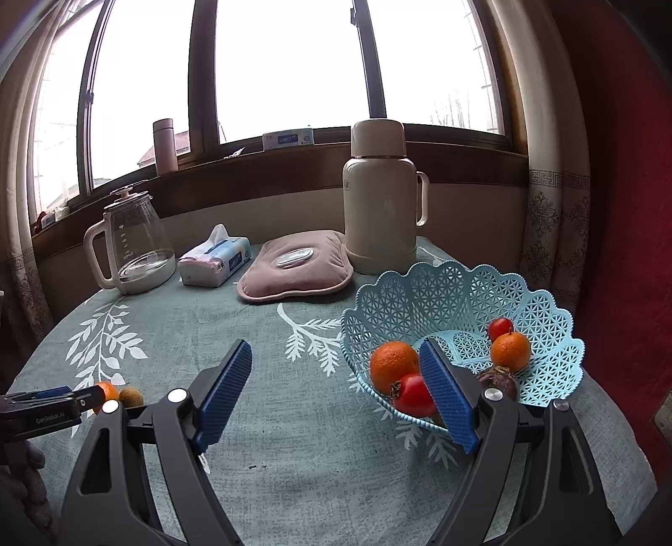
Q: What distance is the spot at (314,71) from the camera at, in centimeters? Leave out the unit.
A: 61
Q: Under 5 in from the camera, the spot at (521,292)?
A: no
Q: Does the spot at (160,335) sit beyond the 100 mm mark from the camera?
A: yes
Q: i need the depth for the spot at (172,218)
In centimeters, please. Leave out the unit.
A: 58
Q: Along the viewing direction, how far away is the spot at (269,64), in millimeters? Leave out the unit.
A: 581
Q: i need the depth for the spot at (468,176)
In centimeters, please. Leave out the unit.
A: 64
